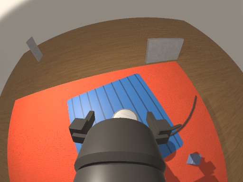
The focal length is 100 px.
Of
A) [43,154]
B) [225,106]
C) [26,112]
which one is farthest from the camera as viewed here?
[225,106]

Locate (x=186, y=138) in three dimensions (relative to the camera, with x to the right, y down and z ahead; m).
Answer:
(0.218, 0.160, 0.259)

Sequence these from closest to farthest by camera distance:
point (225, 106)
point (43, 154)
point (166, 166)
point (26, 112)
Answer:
point (166, 166) → point (43, 154) → point (26, 112) → point (225, 106)

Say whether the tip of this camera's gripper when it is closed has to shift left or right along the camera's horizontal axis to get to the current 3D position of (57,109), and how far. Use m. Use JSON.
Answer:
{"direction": "left", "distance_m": 0.266}

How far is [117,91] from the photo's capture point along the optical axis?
15.01 inches

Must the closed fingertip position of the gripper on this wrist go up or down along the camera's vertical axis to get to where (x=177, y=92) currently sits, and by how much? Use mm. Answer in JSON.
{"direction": "up", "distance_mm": 35}

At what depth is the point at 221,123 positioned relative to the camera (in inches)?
38.87

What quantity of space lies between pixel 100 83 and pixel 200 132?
0.443m

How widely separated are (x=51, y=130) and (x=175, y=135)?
453 millimetres

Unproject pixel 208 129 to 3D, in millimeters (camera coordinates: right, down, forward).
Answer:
(334, 146, 258)

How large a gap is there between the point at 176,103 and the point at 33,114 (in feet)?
2.095

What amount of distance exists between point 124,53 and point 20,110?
1971mm

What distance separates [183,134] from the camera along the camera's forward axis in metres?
0.269

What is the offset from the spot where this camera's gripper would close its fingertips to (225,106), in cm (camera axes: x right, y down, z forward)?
(195.2, 24.2, 97.2)

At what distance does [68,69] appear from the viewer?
6.104 feet

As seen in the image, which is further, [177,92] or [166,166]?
[177,92]

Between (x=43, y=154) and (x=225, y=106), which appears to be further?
(x=225, y=106)

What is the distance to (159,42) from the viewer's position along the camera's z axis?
4.635ft

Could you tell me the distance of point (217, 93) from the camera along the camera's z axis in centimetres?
128.7

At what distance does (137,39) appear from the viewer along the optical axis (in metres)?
2.345

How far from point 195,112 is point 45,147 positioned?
596 mm

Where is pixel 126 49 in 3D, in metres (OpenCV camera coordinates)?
(0.099, -0.904, 2.068)

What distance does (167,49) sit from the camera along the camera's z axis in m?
1.568

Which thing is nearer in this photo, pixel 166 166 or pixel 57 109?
pixel 166 166

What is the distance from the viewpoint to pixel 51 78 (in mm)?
1791

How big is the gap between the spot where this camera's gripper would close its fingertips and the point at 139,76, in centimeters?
29.1

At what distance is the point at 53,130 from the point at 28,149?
0.189 metres
